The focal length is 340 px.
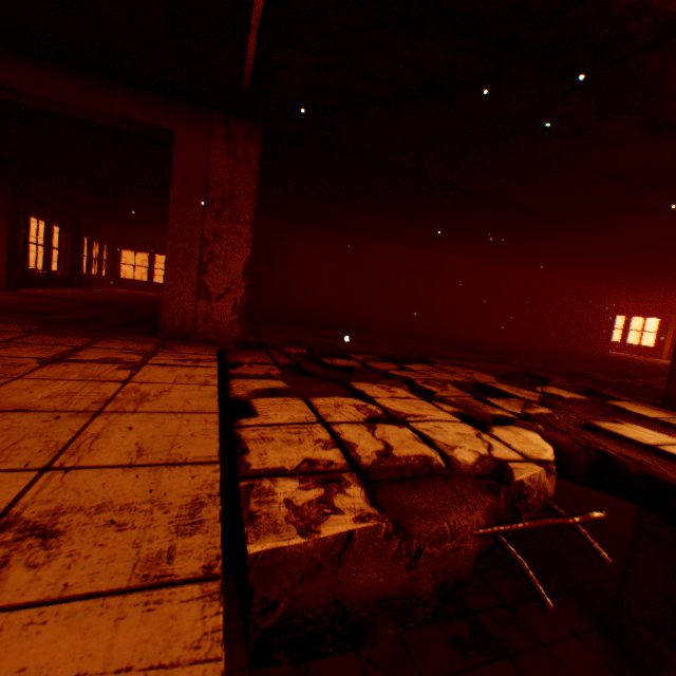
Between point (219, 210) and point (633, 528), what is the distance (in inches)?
245

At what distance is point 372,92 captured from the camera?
3199 millimetres

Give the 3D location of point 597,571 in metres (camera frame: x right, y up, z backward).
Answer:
(4.10, -3.70, -5.35)

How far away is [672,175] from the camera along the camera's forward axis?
13.8ft

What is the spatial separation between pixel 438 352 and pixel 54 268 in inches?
1532

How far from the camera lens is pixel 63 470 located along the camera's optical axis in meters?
1.13

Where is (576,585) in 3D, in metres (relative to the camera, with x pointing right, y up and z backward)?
(3.52, -3.66, -5.00)

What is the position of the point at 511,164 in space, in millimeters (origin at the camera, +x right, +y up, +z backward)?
(2177, 2177, -4234)

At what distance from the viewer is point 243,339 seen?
4.69 metres

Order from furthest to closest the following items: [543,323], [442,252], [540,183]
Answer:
[543,323], [442,252], [540,183]

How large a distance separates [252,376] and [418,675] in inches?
139

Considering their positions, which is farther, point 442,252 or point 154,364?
point 442,252

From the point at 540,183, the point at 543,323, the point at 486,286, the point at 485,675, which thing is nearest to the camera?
the point at 485,675

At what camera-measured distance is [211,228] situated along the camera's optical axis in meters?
4.03

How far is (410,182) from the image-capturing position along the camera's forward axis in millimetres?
5211

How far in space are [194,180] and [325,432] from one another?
3457 millimetres

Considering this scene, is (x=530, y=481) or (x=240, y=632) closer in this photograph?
(x=530, y=481)

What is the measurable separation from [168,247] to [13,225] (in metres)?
6.33

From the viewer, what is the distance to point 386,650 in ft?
12.1

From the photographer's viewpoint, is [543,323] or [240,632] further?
[543,323]

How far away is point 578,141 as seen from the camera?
3.62 meters

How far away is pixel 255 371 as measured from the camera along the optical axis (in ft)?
10.7

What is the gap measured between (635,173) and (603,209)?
134cm
